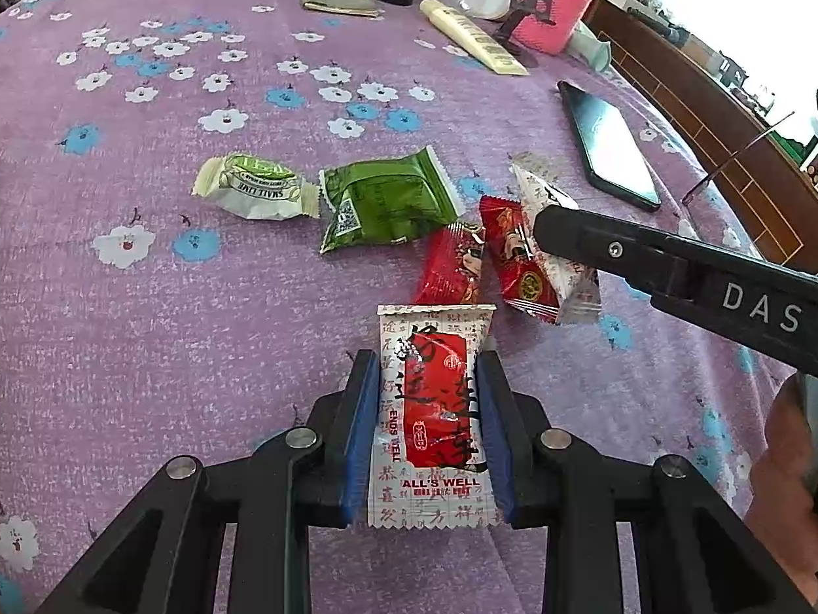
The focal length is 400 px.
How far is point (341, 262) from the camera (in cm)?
16.2
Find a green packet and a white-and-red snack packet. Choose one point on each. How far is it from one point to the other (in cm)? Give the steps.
Green packet: pixel (389, 201), depth ≈ 16.6 cm
White-and-red snack packet: pixel (434, 408), depth ≈ 10.7 cm
Offset across the image ≈ 6.7 cm
Depth offset = 16.6 − 10.7 = 5.9 cm
Straight-line distance = √(offset across the image² + depth offset²) = √(6.7² + 5.9²) = 8.9 cm
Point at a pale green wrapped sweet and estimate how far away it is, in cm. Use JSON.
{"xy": [254, 187], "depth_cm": 15.1}
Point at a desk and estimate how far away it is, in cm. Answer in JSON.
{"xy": [124, 329], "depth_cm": 11.1}
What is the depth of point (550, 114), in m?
0.33
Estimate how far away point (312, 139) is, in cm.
20.5
